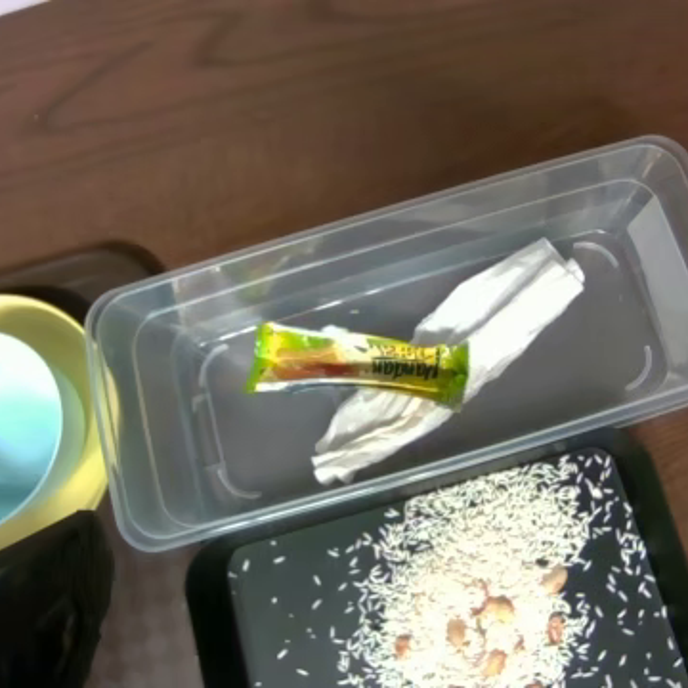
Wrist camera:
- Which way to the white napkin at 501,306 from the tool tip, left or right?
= right
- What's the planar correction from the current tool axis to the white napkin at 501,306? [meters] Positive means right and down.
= 0.054, 0.067
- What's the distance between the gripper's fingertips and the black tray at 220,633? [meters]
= 0.327
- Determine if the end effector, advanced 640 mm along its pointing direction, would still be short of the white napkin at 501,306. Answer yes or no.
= no
